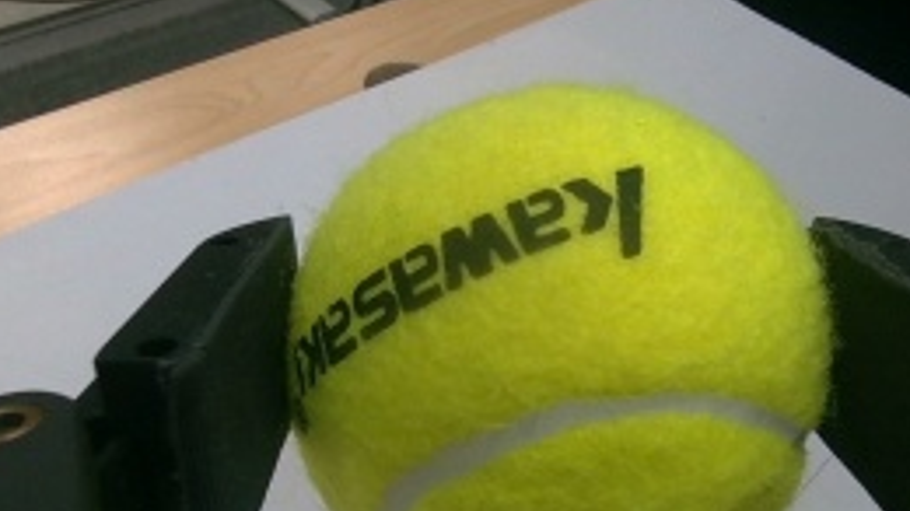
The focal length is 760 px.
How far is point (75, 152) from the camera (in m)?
0.391
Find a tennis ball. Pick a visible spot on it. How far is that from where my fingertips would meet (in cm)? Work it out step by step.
Where the fingertips would meet: at (533, 303), depth: about 10.8 cm
Tennis ball: at (558, 341), depth: about 7.7 cm
Ahead = object depth - fingertip depth = 7.7 - 10.8 = -3.1 cm
Right of the fingertips: about 0.1 cm
Down from the fingertips: about 0.5 cm
Distance = sqrt(ahead^2 + right^2 + down^2) = sqrt((-3.1)^2 + 0.1^2 + 0.5^2) = 3.1 cm
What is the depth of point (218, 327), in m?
0.081
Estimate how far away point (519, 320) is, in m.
0.078
